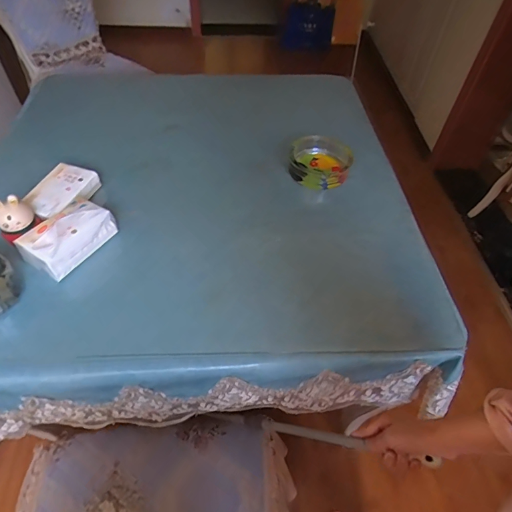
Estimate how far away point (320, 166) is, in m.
0.932
